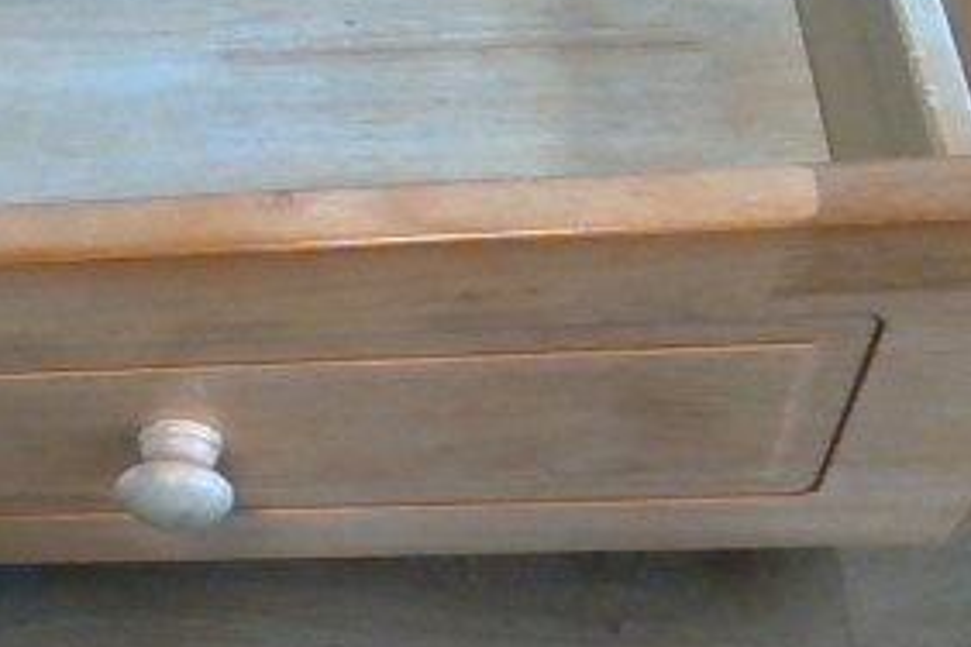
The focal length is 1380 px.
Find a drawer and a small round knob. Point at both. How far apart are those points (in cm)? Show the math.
Drawer: at (253, 314), depth ≈ 26.3 cm
Small round knob: at (173, 469), depth ≈ 29.9 cm
Difference in the image plane ≈ 3.9 cm
Depth difference = 29.9 − 26.3 = 3.6 cm
Distance = √(difference in the image plane² + depth difference²) = √(3.9² + 3.6²) = 5.3 cm
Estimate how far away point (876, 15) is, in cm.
32.4
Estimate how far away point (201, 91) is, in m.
0.415
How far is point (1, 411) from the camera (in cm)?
29.9
